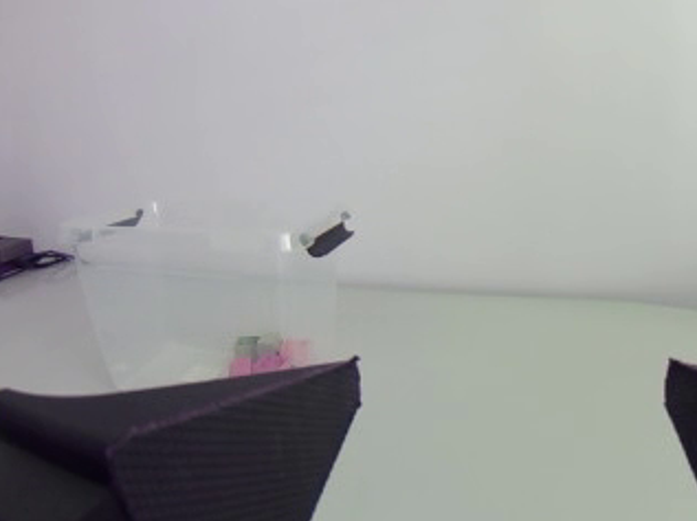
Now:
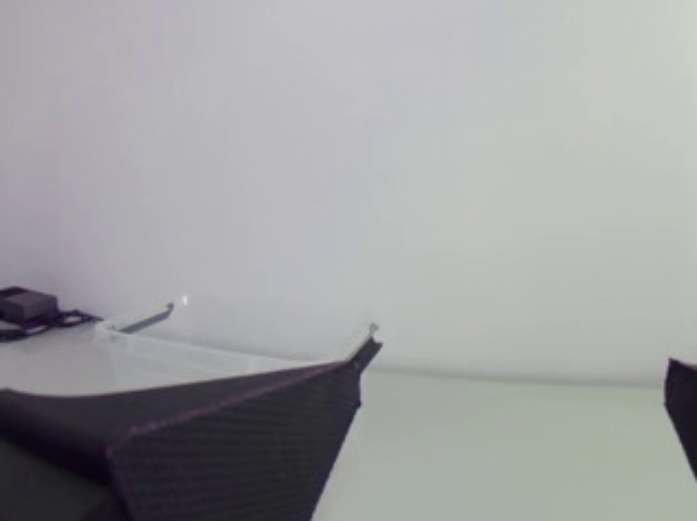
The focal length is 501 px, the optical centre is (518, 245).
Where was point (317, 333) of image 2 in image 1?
[287, 224]
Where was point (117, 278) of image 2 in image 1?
[91, 210]
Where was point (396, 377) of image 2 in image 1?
[379, 293]
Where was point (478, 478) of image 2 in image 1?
[453, 379]
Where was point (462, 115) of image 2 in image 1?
[440, 24]
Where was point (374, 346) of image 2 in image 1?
[345, 233]
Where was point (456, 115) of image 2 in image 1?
[434, 24]
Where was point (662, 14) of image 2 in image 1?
out of view
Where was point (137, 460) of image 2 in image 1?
on the gripper
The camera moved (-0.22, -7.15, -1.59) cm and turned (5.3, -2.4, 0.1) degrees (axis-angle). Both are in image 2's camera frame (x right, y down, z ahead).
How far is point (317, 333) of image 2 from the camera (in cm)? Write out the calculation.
In image 1: (287, 224)
Lens distortion: too large to triangulate
Depth ≈ 54.1 cm
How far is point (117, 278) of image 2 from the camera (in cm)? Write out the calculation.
In image 1: (91, 210)
Lens distortion: too large to triangulate
Depth ≈ 84.1 cm
